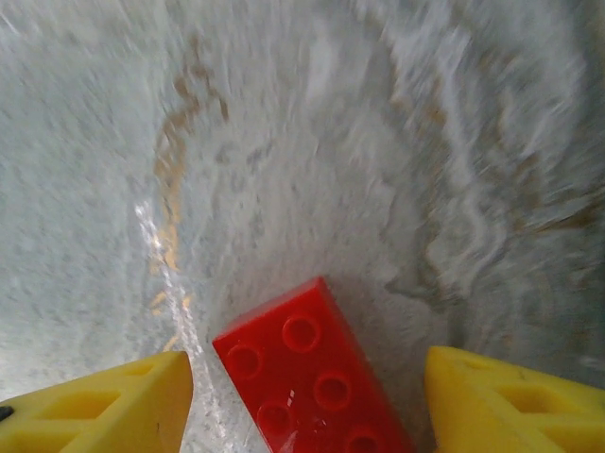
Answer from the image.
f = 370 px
farther from viewpoint the held red lego seen at (x=302, y=368) vs the point at (x=215, y=89) = point at (x=215, y=89)
estimated 3D distance, the point at (x=227, y=289) to the held red lego seen at (x=302, y=368) (cm) = 3.8
depth reading for the point at (x=152, y=376) (cm) = 7.6
lens-to-point at (x=519, y=70) distance (cm) = 10.2
est. distance the point at (x=256, y=242) to the point at (x=152, y=376) (cm) = 4.9
sensor-to-point at (x=256, y=242) distance (cm) = 11.3
larger camera distance the point at (x=330, y=360) or the point at (x=227, y=289) = point at (x=227, y=289)
